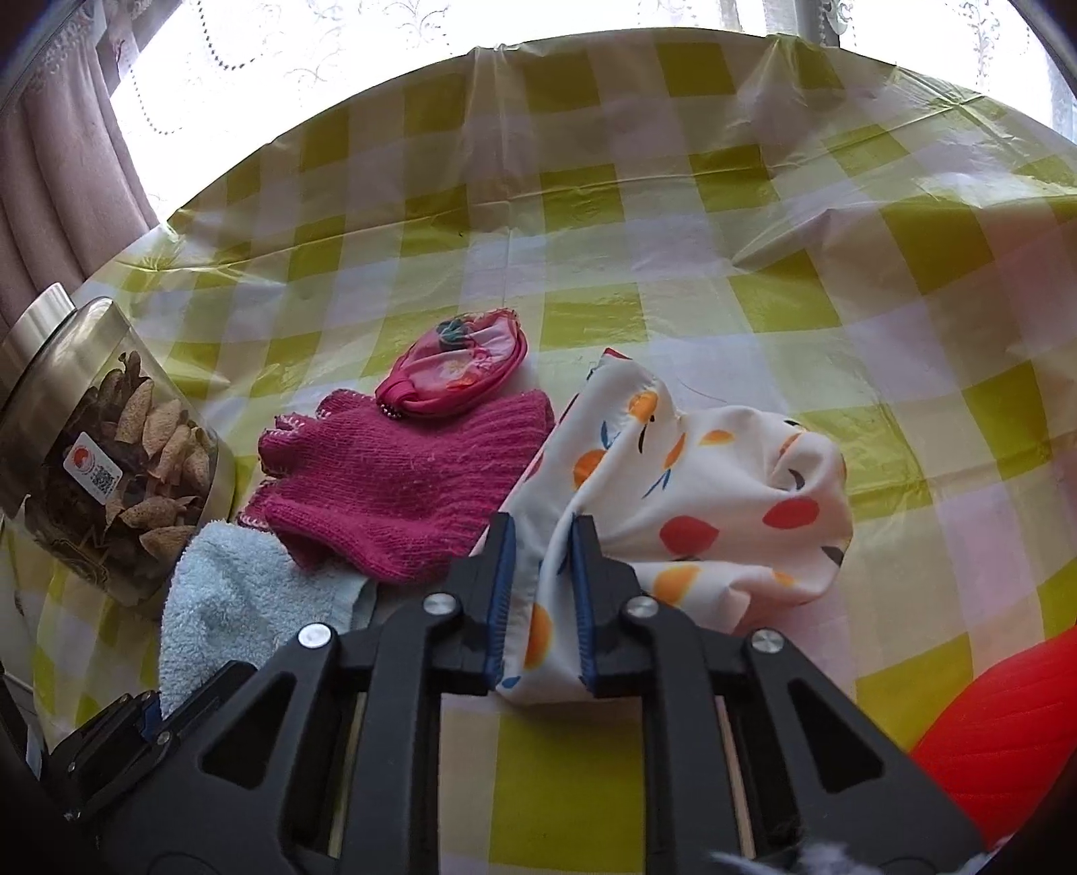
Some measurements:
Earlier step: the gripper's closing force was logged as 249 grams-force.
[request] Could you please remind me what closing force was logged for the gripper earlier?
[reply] The logged closing force was 249 grams-force.
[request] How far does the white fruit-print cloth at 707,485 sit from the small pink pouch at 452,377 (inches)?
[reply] Roughly 4.5 inches.
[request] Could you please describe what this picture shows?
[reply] A black gripper is at a white cloth with colourful prints on a checked tablecloth, beside a magenta knitted item, a pale blue towel, a pink fabric item and a jar.
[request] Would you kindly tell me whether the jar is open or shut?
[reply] The jar is shut, with its lid on.
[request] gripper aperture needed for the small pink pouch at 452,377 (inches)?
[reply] Roughly 3.0 inches.
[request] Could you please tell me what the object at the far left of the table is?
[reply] A clear jar with a metallic lid
